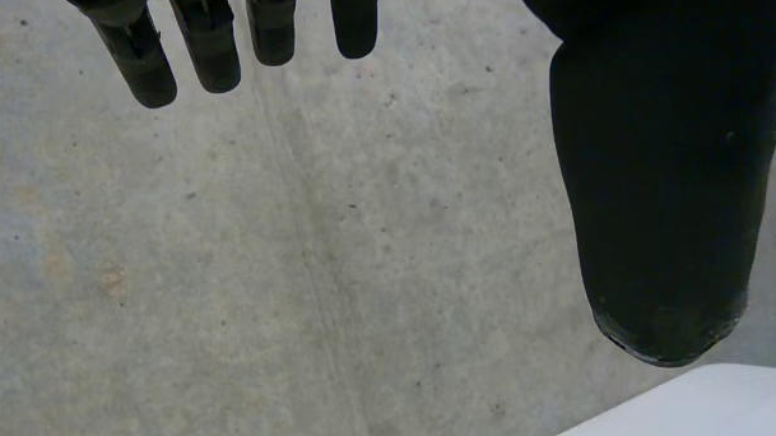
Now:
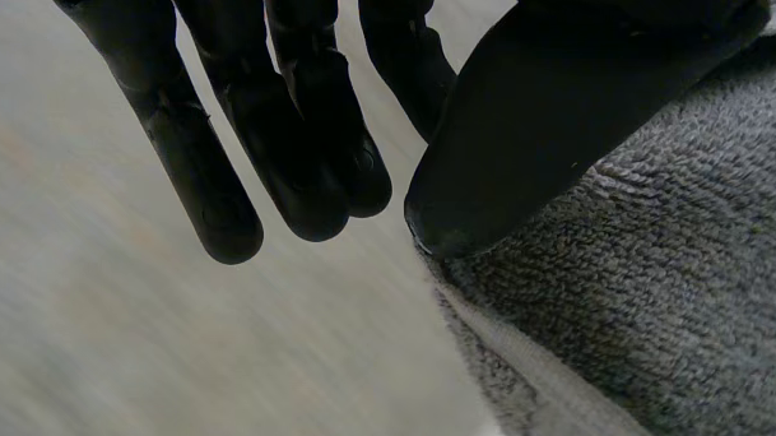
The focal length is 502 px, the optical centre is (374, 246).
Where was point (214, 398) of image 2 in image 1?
[47, 430]
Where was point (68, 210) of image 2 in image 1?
[1, 219]
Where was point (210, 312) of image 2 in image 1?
[82, 352]
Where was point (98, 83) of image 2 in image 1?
[81, 127]
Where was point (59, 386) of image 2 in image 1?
out of view
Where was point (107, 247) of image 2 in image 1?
[19, 263]
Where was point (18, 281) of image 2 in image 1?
out of view
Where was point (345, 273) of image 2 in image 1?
[217, 363]
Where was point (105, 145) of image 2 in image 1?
[60, 178]
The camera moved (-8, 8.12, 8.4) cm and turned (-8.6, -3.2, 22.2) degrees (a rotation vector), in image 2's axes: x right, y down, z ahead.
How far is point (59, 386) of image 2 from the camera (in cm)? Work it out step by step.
Match in image 1: out of view, so can't triangulate
Depth ≈ 51.0 cm
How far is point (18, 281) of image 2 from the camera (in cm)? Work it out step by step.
Match in image 1: out of view, so can't triangulate
Depth ≈ 50.9 cm
